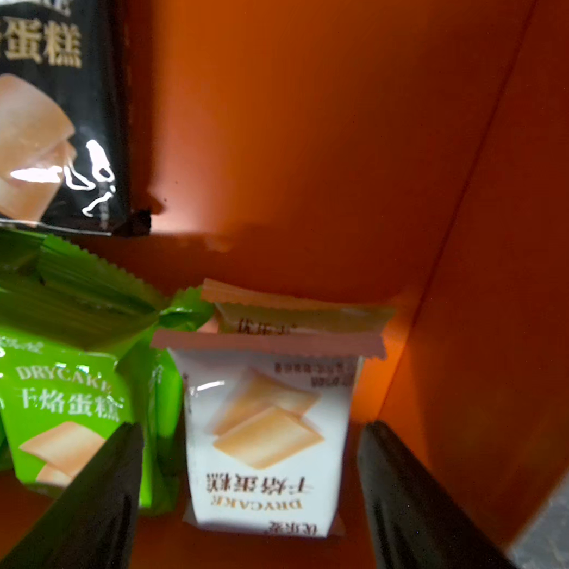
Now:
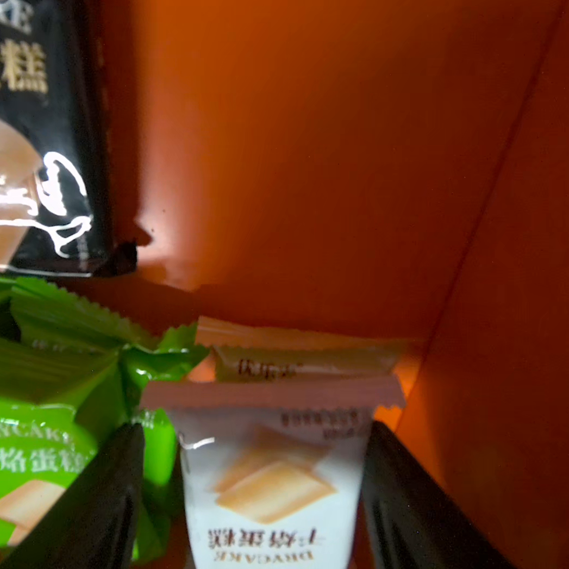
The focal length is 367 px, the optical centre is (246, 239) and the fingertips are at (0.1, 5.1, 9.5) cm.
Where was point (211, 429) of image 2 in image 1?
[211, 371]
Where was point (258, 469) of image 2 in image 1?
[253, 414]
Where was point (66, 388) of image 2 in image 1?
[109, 341]
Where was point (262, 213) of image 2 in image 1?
[263, 187]
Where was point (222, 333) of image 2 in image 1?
[224, 292]
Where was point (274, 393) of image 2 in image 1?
[268, 341]
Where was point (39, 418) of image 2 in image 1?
[84, 363]
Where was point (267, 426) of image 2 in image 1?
[261, 372]
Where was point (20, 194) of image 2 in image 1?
[53, 158]
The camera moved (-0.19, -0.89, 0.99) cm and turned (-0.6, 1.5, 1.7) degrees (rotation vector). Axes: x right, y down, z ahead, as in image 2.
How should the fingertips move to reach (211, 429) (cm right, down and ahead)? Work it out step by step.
Match in image 1: (211, 371)
Lens distortion: small
With the camera's turn undone = (211, 371) rotated by (0.6, -1.5, -1.7) degrees = (205, 368)
Disparity in y = 368 - 429 = -61 px
Pixels from centre = 368 - 239 = 129 px
Depth = (focal length · move down - pixels from centre · move ahead) / disparity = (367 · (-0.89) - 129 · 0.99) / (-61) = (-326.63 - 127.71) / (-61) = -454.34 / (-61) = 7.4 cm
Right of the camera ≈ -0.7 cm
Down from the camera ≈ 3.6 cm
From the fingertips = (right, down, depth) - fingertips = (-0.7, 3.6, 7.4) - (0.1, 5.1, 9.5) = (-0.8, -1.5, -2.1) cm
Is that point where the fingertips would close? no
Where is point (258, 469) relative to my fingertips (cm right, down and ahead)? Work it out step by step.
Match in image 1: (253, 414)
Lens distortion: small
With the camera's turn undone = (253, 414) rotated by (0.6, -1.5, -1.7) degrees = (248, 409)
Disparity in y = 409 - 469 = -60 px
Pixels from centre = 409 - 239 = 170 px
Depth = (focal length · move down - pixels from centre · move ahead) / disparity = (367 · (-0.89) - 170 · 0.99) / (-60) = (-326.63 - 168.3) / (-60) = -494.93 / (-60) = 8.2 cm
Right of the camera ≈ 0.3 cm
Down from the camera ≈ 4.8 cm
From the fingertips = (right, down, depth) - fingertips = (0.3, 4.8, 8.2) - (0.1, 5.1, 9.5) = (0.2, -0.3, -1.3) cm
Is that point where the fingertips would close? yes
